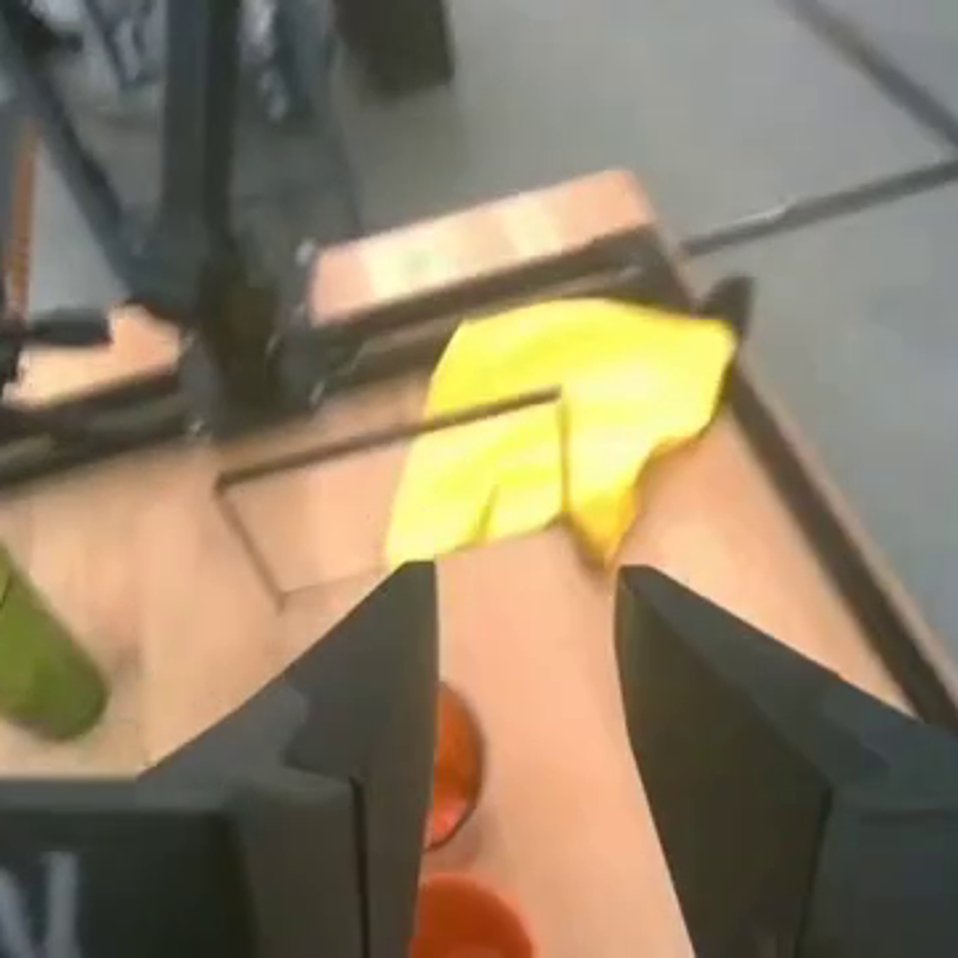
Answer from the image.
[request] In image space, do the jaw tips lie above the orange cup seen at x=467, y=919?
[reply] yes
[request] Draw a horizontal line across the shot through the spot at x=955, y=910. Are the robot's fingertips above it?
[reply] yes
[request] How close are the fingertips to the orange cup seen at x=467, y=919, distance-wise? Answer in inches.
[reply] 13 inches
